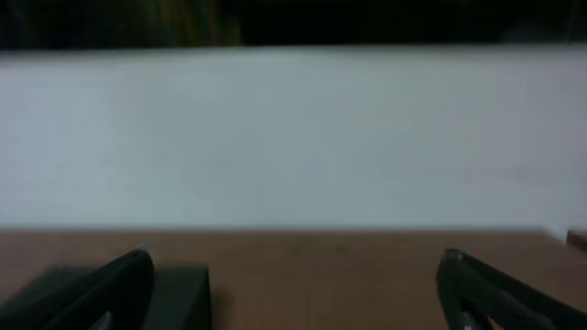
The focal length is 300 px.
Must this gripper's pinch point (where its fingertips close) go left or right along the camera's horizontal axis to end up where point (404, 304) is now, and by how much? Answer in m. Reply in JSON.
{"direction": "right", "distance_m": 0.165}

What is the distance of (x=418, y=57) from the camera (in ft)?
1.903

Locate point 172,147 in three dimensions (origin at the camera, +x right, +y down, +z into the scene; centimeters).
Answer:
(-24.8, -3.5, 62.4)

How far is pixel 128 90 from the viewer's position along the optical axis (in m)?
0.603

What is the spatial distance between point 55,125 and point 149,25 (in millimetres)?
295

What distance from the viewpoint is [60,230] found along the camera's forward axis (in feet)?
2.145

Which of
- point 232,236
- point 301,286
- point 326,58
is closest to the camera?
point 301,286

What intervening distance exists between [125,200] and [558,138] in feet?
3.071

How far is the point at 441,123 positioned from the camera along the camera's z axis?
0.609 meters

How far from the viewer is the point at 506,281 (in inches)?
2.80

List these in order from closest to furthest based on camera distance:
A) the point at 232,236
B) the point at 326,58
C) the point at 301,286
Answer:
the point at 301,286
the point at 326,58
the point at 232,236

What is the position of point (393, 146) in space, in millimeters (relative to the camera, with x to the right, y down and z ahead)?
(213, -37, 620)

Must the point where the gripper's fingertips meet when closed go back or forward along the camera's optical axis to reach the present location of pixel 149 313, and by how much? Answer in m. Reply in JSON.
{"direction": "forward", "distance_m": 0.208}

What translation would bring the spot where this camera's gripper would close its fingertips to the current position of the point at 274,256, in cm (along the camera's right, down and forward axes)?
(-3.0, 13.9, 46.3)

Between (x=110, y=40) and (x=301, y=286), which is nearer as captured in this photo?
(x=301, y=286)

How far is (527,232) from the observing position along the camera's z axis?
644 millimetres

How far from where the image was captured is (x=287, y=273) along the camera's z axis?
0.504 meters

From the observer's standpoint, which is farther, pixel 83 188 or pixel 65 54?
pixel 83 188

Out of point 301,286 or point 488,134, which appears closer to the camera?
point 301,286

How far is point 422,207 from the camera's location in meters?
0.653

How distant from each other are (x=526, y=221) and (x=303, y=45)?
24.61 inches

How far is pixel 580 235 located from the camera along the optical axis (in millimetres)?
654

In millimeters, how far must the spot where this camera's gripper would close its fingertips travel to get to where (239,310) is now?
376

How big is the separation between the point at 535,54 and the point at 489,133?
0.169 meters

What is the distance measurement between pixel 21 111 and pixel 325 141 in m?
0.641

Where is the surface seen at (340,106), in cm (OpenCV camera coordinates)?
(10.1, -11.5, 60.1)

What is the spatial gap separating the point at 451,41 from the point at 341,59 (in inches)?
8.49
